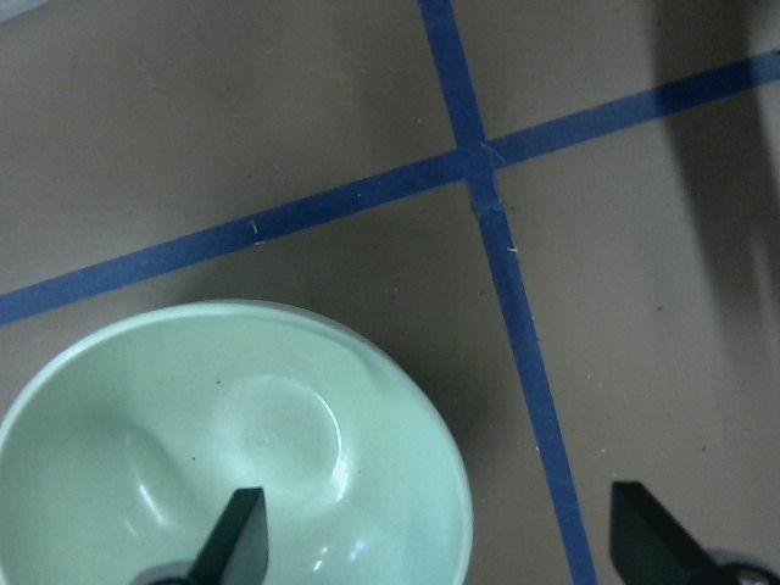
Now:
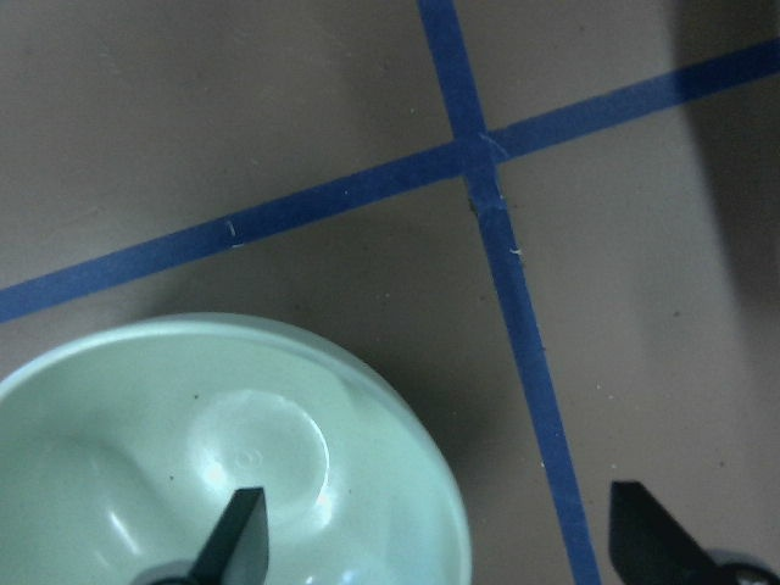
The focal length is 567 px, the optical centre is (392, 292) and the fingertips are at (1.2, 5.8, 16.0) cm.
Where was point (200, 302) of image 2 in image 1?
[224, 293]
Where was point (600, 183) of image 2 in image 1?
[589, 188]
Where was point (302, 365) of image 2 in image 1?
[318, 351]
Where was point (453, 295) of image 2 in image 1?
[456, 290]
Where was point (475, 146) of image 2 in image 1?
[476, 154]
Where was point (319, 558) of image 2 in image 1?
[331, 534]
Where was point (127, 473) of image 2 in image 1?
[153, 453]
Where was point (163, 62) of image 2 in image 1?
[196, 77]
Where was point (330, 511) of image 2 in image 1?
[341, 490]
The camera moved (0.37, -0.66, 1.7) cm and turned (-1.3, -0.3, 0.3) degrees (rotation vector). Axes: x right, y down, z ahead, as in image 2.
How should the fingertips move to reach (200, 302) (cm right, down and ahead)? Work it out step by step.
In image 1: (224, 293)
Lens distortion: small
Corrected for the turn = (224, 293) rotated by (1.3, 0.3, -0.3) degrees = (227, 281)
Disparity in x = 227 - 200 = 27 px
Pixels from centre = 227 - 392 = -165 px
Depth = (focal length * move right - pixels from centre * move ahead) / disparity = (567 * 0.37 - (-165) * 1.7) / 27 = (209.79 - (-280.5)) / 27 = 490.29 / 27 = 18.2 cm
Right of the camera = (x - centre x) * depth / focal length = (200 - 392) * 18.2 / 567 = -6.2 cm
Down from the camera = (y - centre y) * depth / focal length = (302 - 292) * 18.2 / 567 = 0.3 cm
From the fingertips = (right, down, depth) - fingertips = (-6.2, 0.3, 18.2) - (1.2, 5.8, 16.0) = (-7.4, -5.5, 2.2) cm
Between the fingers? no
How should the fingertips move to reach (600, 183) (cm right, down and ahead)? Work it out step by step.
In image 1: (589, 188)
Lens distortion: small
Corrected for the turn = (589, 188) rotated by (1.3, 0.3, -0.3) degrees = (593, 173)
Disparity in y = 173 - 183 = -10 px
Pixels from centre = 173 - 292 = -119 px
Depth = (focal length * move down - pixels from centre * move ahead) / disparity = (567 * (-0.66) - (-119) * 1.7) / (-10) = (-374.22 - (-202.3)) / (-10) = -171.92 / (-10) = 17.2 cm
Right of the camera = (x - centre x) * depth / focal length = (600 - 392) * 17.2 / 567 = 6.3 cm
Down from the camera = (y - centre y) * depth / focal length = (183 - 292) * 17.2 / 567 = -3.3 cm
From the fingertips = (right, down, depth) - fingertips = (6.3, -3.3, 17.2) - (1.2, 5.8, 16.0) = (5.1, -9.1, 1.2) cm
Between the fingers? no
